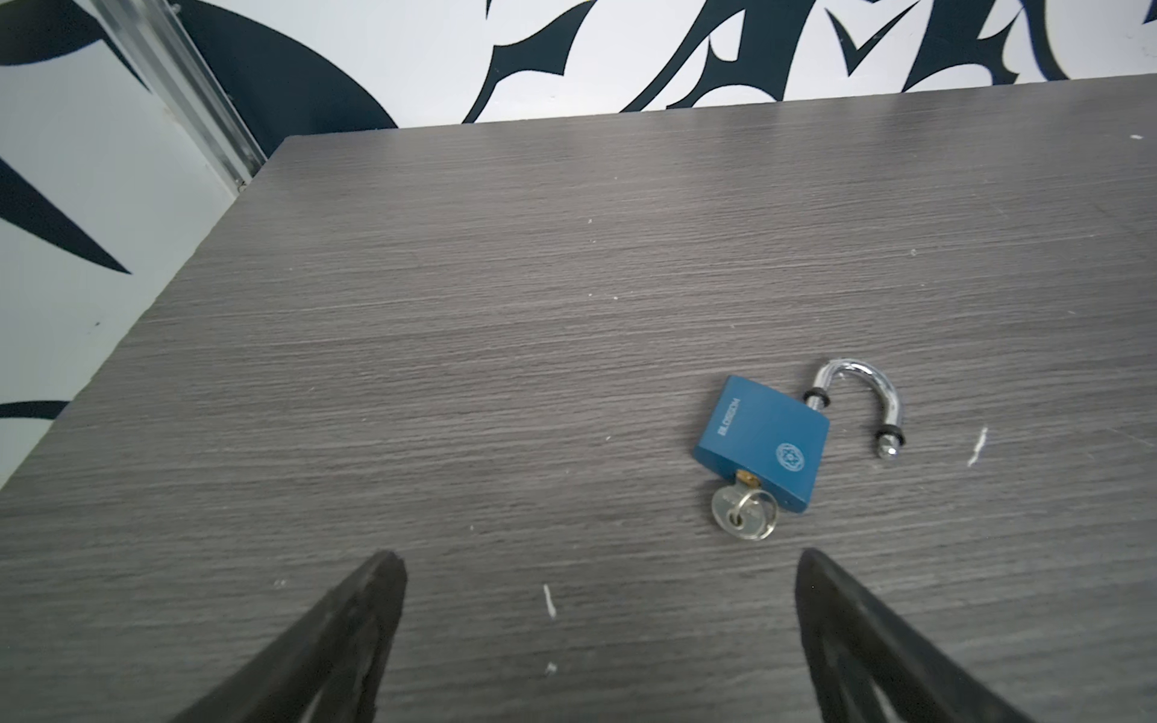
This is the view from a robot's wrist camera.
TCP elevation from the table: 61 millimeters
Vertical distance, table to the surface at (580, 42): 54 millimeters
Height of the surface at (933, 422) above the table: 0 millimeters
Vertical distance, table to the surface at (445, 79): 36 millimeters
